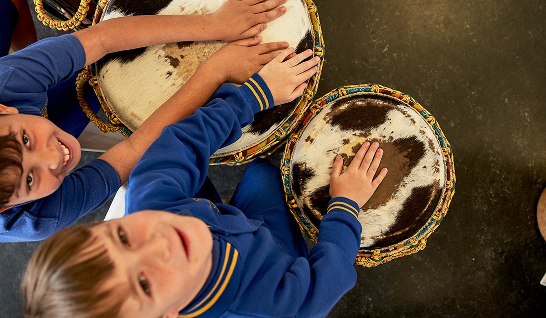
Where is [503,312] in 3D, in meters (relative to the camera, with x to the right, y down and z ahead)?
(0.95, 0.64, 1.37)

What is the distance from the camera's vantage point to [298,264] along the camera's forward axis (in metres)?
0.75

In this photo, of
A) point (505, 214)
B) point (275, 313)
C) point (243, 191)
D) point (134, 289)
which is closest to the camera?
point (134, 289)

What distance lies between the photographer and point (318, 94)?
144cm

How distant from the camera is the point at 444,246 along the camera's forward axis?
141 cm

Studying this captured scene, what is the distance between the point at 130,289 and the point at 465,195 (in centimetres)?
134

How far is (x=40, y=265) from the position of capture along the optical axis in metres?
0.57

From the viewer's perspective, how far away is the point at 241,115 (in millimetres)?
814

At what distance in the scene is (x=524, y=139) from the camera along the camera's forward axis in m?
1.39

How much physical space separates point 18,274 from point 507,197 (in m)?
2.12

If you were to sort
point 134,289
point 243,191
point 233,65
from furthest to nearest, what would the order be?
point 243,191 > point 233,65 > point 134,289

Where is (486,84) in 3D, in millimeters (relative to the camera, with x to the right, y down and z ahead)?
(888, -312, 1396)

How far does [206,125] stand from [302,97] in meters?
0.30

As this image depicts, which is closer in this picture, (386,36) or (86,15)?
(86,15)

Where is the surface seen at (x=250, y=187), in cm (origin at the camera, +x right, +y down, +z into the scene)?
(-7, 9, 102)

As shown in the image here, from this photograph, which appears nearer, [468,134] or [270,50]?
[270,50]

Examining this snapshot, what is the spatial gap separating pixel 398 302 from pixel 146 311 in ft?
3.89

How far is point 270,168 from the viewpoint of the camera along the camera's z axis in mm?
1063

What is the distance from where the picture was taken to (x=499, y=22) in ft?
4.58

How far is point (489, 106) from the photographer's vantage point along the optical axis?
1394 millimetres

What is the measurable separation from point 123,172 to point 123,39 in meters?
0.34

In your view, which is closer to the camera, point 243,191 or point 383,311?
point 243,191

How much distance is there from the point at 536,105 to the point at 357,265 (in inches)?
39.3
